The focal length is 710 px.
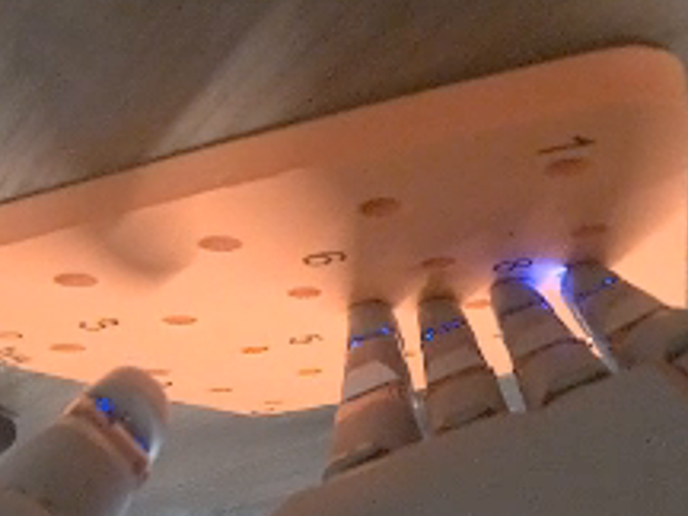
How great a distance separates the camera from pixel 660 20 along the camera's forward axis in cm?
8.5

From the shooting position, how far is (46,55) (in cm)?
9.2

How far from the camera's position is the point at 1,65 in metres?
0.094

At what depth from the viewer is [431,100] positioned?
9.3 cm

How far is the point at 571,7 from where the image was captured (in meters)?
0.083

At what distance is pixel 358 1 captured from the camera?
0.083m

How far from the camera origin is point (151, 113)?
0.101m

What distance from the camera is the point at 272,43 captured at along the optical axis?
8.9 cm
